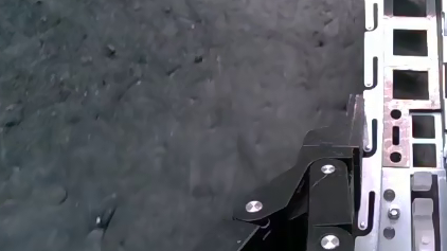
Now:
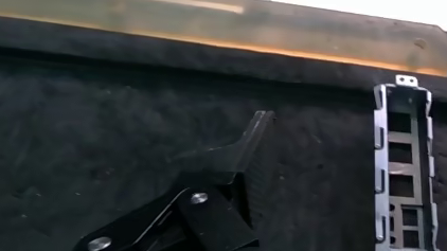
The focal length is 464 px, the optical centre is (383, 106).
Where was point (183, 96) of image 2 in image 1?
out of view
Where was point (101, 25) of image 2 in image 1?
out of view
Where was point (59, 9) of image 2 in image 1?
out of view
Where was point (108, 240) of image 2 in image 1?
on the gripper
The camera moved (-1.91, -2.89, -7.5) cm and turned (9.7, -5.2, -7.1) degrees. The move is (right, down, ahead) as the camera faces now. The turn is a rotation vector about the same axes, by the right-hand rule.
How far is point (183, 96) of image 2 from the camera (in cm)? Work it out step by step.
Match in image 1: out of view, so can't triangulate
Depth by eye ≈ 26.7 cm
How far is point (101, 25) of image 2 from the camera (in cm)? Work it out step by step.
Match in image 1: out of view, so can't triangulate
Depth by eye ≈ 28.1 cm
